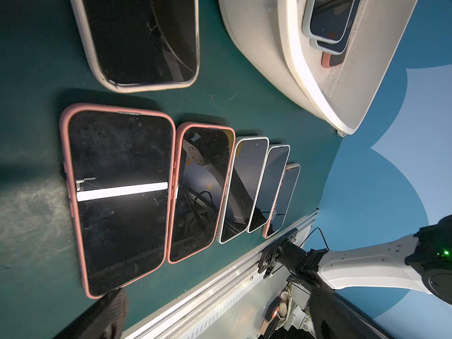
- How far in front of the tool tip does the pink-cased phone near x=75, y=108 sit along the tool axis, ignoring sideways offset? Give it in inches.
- Around 2.0 inches.
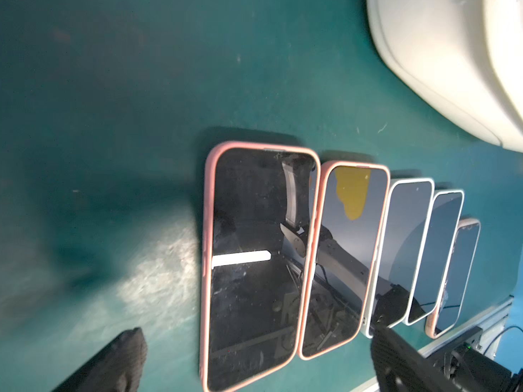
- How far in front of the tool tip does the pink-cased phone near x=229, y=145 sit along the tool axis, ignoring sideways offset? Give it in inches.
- Around 2.3 inches.
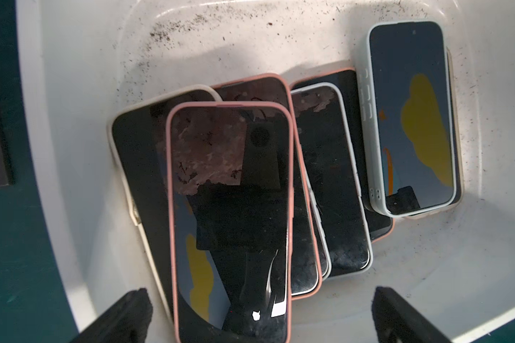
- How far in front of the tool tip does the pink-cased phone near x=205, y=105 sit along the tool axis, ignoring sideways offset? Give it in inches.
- Around 3.2 inches.
